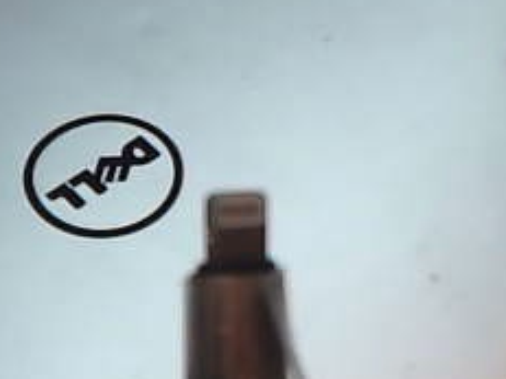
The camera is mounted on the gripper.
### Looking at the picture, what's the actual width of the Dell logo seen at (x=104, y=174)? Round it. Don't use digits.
four centimetres

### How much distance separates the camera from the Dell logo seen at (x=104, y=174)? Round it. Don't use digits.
twenty-six centimetres

